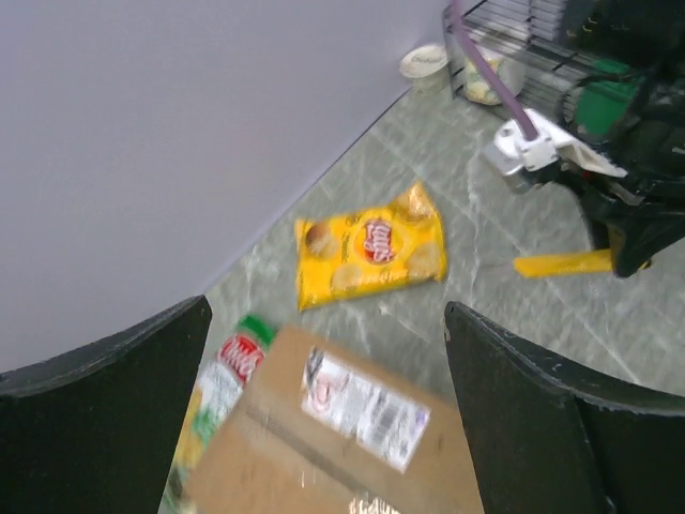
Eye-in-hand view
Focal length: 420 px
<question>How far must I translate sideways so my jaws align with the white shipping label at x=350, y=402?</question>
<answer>Compared with the fingertips, the white shipping label at x=350, y=402 sits off to the side by 0.013 metres right.</answer>
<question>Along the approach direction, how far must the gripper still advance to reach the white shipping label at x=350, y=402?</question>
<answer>The remaining forward travel before the fingers are even with the white shipping label at x=350, y=402 is 0.058 metres.</answer>
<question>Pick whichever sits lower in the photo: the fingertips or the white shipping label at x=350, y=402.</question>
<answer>The white shipping label at x=350, y=402 is lower in the photo.</answer>
